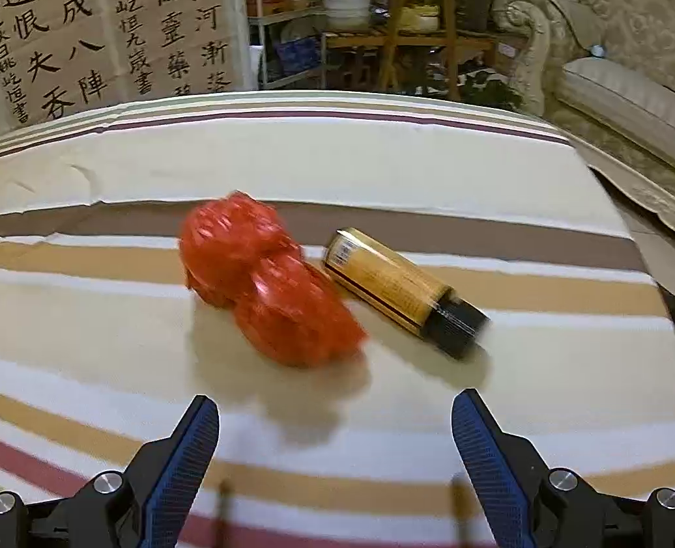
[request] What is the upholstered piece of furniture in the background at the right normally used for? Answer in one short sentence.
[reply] It is normally used for sitting on.
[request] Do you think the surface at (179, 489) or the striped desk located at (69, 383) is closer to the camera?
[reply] The surface at (179, 489) is closer to the camera.
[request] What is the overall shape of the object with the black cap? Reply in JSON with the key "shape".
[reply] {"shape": "cylinder"}
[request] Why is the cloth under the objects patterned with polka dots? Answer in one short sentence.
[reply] The cloth doesn't have polka dots; it is patterned with stripes.
